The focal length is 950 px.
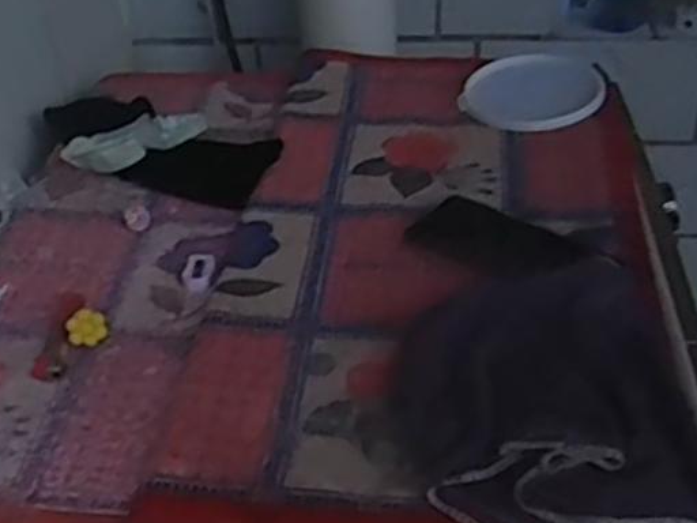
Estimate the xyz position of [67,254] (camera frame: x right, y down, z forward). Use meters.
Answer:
(-0.231, -0.006, 0.768)

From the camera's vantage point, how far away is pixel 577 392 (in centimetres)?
57.6

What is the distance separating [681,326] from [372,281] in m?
0.216

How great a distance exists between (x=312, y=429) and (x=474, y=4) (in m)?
0.756

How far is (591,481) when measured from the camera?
1.699 feet

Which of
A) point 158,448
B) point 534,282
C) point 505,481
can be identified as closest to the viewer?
point 505,481

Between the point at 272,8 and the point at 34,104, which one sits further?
the point at 272,8

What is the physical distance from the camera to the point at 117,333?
691mm

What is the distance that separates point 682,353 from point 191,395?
32.3 centimetres

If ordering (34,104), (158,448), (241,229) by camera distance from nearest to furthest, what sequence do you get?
1. (158,448)
2. (241,229)
3. (34,104)

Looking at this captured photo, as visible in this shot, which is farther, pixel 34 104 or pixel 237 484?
pixel 34 104

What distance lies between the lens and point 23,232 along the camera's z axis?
0.804 m

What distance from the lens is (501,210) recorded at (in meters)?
0.780

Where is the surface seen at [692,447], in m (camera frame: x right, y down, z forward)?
(0.194, 0.105, 0.545)

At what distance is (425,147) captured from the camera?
873 mm

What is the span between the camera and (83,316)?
2.171 ft

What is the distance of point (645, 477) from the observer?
1.699ft

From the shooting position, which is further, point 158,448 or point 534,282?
point 534,282

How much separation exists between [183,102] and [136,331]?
1.295 feet

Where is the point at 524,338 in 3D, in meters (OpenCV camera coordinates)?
(0.112, 0.049, 0.607)

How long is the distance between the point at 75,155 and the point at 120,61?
47.6cm

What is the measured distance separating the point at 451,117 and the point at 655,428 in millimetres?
468

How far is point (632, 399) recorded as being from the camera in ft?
1.854
